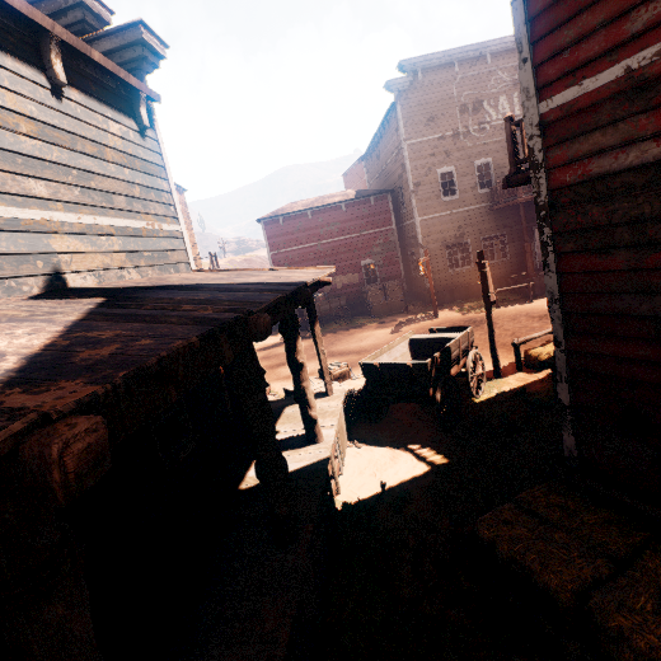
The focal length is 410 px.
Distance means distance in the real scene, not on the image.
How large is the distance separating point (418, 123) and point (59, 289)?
71.3 feet

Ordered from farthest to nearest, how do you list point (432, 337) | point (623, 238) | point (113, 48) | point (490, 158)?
point (490, 158) > point (432, 337) > point (113, 48) > point (623, 238)

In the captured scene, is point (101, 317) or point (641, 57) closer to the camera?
point (101, 317)

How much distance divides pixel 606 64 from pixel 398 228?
23.6m

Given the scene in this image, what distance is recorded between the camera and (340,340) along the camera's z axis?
65.6ft

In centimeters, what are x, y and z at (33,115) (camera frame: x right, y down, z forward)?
(-315, -229, 415)

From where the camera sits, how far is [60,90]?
461 cm

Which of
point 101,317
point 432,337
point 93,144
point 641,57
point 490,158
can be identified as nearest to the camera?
point 101,317

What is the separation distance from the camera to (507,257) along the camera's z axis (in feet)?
75.6

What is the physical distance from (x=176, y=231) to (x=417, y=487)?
19.5 ft

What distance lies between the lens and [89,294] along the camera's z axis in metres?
3.79

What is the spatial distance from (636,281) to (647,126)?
1290 millimetres

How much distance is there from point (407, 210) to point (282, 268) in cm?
1728

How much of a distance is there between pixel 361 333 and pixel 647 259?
1681 cm

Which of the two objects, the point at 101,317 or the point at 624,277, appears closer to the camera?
the point at 101,317

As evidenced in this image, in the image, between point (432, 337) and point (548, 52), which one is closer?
point (548, 52)

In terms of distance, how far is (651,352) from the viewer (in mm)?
3853

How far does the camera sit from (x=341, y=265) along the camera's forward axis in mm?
25444

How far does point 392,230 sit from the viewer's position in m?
25.3

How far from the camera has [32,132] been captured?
4.09 m

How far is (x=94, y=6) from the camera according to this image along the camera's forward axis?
6.41 m

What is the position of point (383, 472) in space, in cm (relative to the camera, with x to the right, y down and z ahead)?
(96, 260, 756)

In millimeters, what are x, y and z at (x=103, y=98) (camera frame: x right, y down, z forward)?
(-3122, -3191, 5420)
